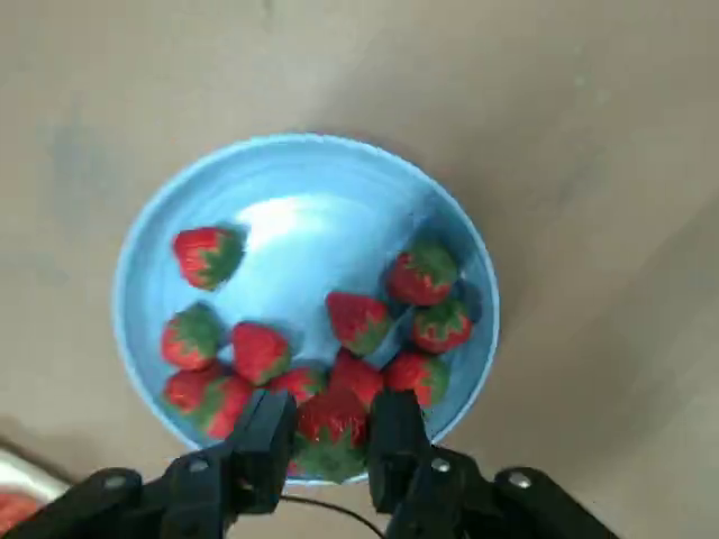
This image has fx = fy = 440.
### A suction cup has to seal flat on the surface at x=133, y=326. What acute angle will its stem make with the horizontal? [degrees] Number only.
26

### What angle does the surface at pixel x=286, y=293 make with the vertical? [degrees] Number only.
89

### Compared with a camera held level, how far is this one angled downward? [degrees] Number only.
73

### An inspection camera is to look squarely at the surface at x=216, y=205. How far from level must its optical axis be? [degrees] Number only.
70

